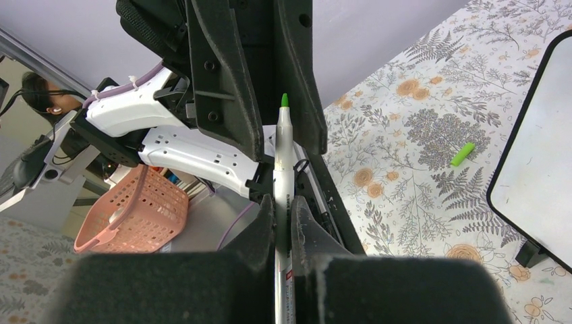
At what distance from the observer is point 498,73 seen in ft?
1.600

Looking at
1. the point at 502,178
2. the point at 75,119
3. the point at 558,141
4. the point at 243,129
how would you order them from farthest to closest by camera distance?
the point at 75,119 → the point at 502,178 → the point at 558,141 → the point at 243,129

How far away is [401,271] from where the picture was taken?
33mm

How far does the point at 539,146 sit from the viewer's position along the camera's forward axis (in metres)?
0.291

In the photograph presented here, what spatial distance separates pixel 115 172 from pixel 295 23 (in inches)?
51.84

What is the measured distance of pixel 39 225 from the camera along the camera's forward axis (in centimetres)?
182.1

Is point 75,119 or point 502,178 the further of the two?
point 75,119

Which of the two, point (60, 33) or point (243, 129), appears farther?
point (60, 33)

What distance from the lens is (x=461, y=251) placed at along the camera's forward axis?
1.238ft

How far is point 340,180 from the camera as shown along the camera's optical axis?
0.572m

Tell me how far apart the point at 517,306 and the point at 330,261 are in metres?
0.400

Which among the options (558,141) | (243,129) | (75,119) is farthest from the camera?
(75,119)

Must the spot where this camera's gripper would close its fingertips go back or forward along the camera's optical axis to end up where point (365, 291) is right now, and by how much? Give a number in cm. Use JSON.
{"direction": "back", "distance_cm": 11.8}

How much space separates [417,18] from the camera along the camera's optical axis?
68.5 cm

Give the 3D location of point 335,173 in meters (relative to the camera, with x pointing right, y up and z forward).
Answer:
(0.095, -0.016, 0.591)

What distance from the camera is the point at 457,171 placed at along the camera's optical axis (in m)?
0.439

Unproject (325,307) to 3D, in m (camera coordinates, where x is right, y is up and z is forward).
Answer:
(0.004, -0.016, 0.032)

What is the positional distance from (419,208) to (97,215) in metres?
0.876

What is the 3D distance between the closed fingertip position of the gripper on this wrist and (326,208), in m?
0.417

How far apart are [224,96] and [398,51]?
69.3 cm

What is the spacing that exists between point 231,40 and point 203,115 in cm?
4.9

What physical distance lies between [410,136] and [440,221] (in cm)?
17.6

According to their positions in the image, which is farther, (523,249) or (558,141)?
(523,249)

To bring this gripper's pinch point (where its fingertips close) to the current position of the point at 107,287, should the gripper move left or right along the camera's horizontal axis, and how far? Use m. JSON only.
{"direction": "left", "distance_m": 0.019}

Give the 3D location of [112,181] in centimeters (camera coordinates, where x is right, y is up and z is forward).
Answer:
(-77.0, -6.9, 126.3)

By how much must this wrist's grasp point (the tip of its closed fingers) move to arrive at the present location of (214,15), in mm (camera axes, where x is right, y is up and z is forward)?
(-37, 96, 0)

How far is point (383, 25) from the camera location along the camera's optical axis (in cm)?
68.1
